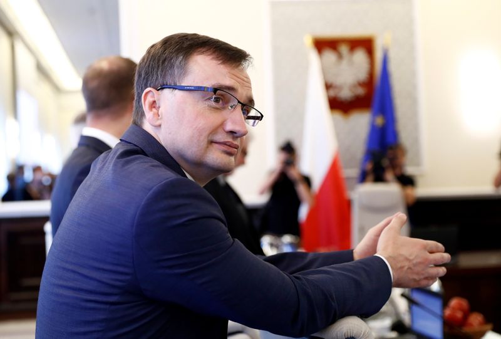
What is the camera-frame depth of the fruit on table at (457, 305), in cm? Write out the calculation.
Opposite edges: (448, 301), (470, 310)
True span across the line of sight ≈ 7.5 cm
Span in the image = √((470 - 448)² + (310 - 301)²) = 24 px
Focal length ≈ 580 px
Depth = focal length · true span / span in the image = 580 · 7.5 / 24 = 181.2 cm
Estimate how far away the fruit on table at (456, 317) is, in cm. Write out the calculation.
Opposite edges: (443, 317), (466, 317)
True span across the line of sight ≈ 7.1 cm
Span in the image = 466 - 443 = 23 px
Depth = focal length · true span / span in the image = 580 · 7.1 / 23 = 179.0 cm
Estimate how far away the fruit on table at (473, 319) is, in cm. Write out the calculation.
Opposite edges: (464, 322), (485, 322)
True span across the line of sight ≈ 6.7 cm
Span in the image = 485 - 464 = 21 px
Depth = focal length · true span / span in the image = 580 · 6.7 / 21 = 185.0 cm
